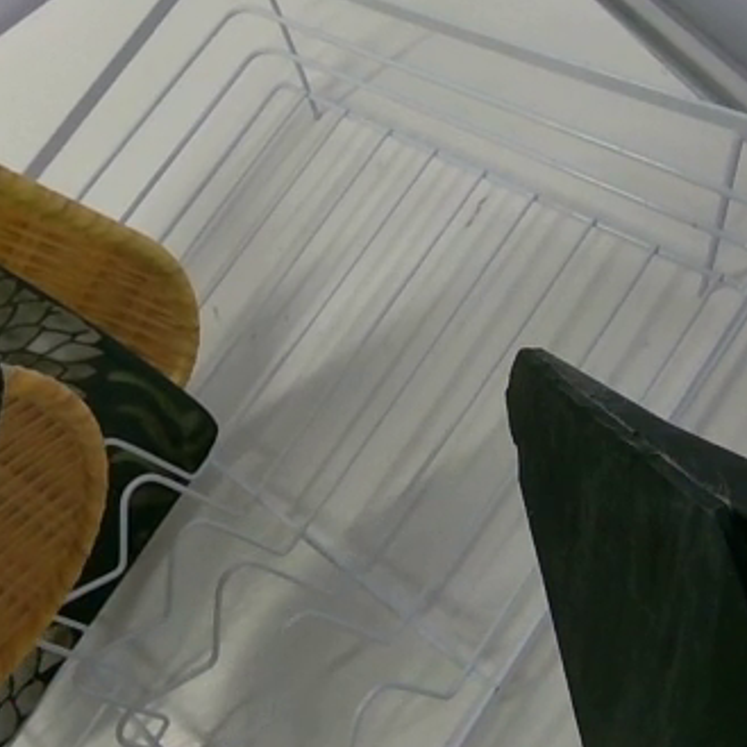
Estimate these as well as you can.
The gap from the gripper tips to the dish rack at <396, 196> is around thirty-four centimetres.
